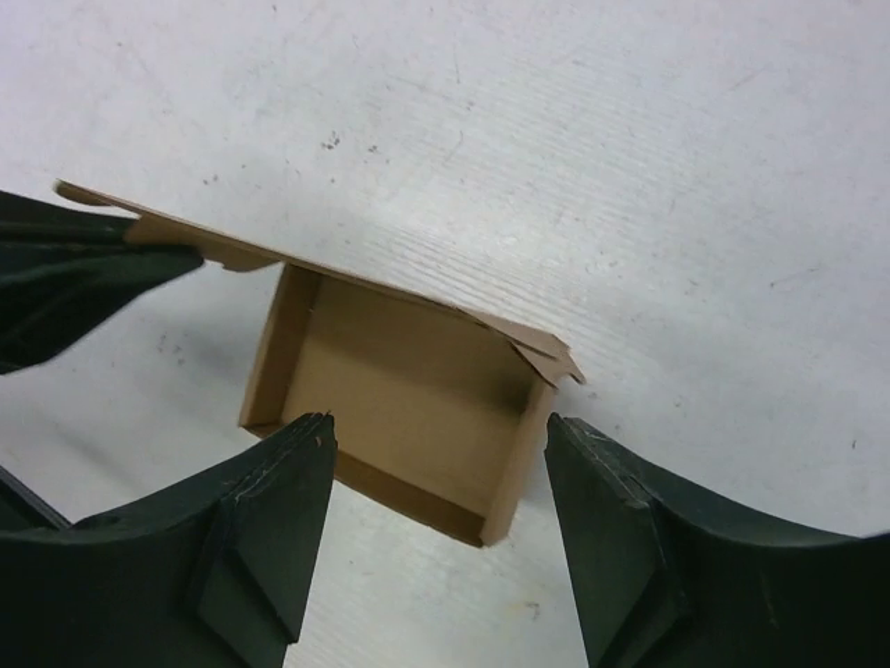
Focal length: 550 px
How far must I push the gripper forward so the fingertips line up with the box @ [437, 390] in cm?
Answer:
6.5cm
